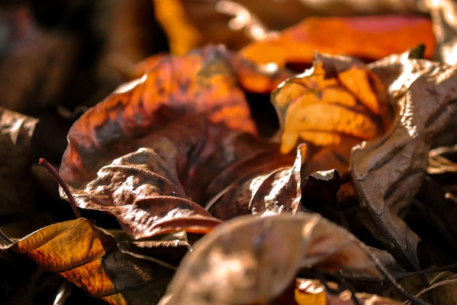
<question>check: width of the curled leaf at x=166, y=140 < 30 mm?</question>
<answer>No</answer>
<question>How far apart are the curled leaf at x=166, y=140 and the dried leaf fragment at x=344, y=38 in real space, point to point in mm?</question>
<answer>101 mm</answer>
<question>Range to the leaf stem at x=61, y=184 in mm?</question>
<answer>214 mm</answer>
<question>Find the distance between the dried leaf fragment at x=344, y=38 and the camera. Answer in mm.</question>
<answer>310 mm</answer>
